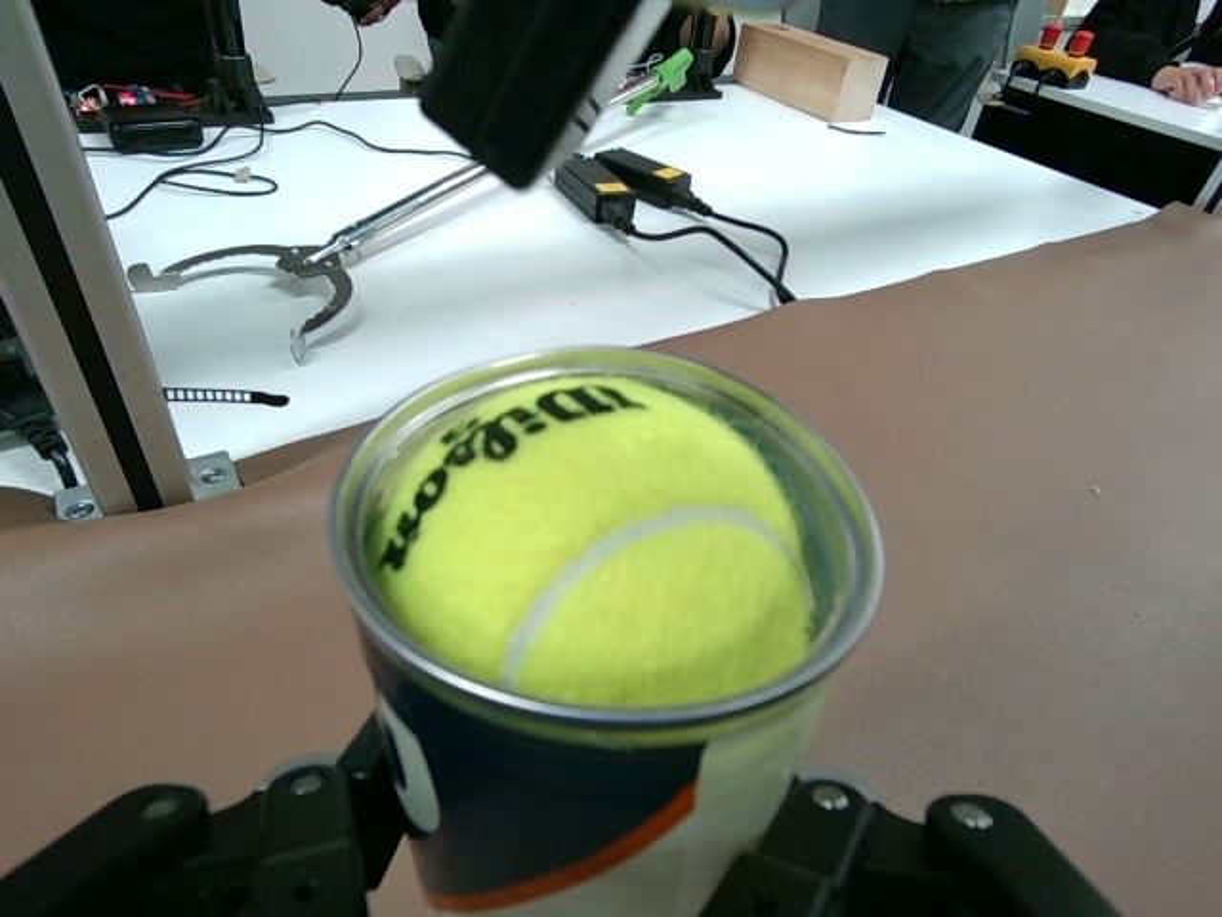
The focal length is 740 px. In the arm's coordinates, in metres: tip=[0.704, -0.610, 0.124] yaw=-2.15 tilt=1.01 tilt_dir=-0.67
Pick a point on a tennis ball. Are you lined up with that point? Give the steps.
Tennis ball: at (587, 545)
Going straight down, the gripper lands at: (570, 746)
Gap right in the image ≈ -0.003 m
Gap up in the image ≈ -0.016 m (measured parallel to the ground, though from here the point appears above the landing spot)
Image right, in the arm's axes = (cos(yaw), sin(yaw)) = (cos(-2.15), sin(-2.15)) = (-0.547, -0.837)
Image up, in the arm's axes = (-sin(yaw), cos(yaw)) = (0.837, -0.547)
Move = gap right · image right + gap up · image up = -0.003 · (-0.547, -0.837) + (-0.016) · (0.837, -0.547) = (-0.012, 0.011) m
Target = tip + move = (0.704, -0.610) + (-0.012, 0.011) = (0.692, -0.599) m
Distance to move = √((-0.012)² + 0.011²) = 0.016 m
Lined up (within 0.02 m)? 0.016 < 0.02, so yes
